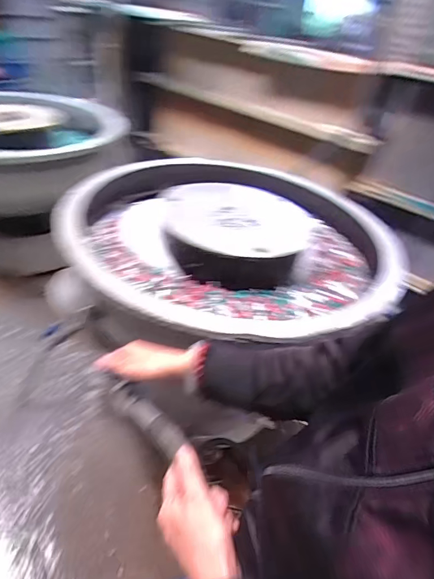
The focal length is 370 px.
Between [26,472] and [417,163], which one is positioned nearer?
[26,472]

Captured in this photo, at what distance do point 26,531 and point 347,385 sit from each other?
50.84 inches

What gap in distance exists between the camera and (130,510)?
4.130ft

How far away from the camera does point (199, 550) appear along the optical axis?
1.014 feet

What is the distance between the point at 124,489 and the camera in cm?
131.2

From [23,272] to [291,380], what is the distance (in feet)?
6.610

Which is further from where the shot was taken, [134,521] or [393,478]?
[134,521]

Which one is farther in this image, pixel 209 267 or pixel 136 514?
pixel 136 514

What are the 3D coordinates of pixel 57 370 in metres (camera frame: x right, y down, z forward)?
(-0.703, 0.357, 1.638)

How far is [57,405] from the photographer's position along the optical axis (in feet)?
5.034

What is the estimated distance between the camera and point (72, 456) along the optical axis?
1364 millimetres

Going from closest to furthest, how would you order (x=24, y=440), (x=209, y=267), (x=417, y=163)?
(x=209, y=267) → (x=24, y=440) → (x=417, y=163)

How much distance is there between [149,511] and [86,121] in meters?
2.058

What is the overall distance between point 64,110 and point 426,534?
7.959ft

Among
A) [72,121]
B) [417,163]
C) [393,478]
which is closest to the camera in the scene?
[393,478]

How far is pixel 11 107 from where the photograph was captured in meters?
2.082

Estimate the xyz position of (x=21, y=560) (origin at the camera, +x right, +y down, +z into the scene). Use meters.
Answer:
(-0.584, 0.807, 1.109)

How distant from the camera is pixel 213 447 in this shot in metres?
1.305

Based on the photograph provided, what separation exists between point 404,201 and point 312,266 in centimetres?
102.5

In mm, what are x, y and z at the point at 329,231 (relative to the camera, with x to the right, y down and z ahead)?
(417, -215, 1381)

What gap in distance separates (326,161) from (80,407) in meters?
1.870

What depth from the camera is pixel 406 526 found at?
188mm

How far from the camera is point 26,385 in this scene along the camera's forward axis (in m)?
1.559
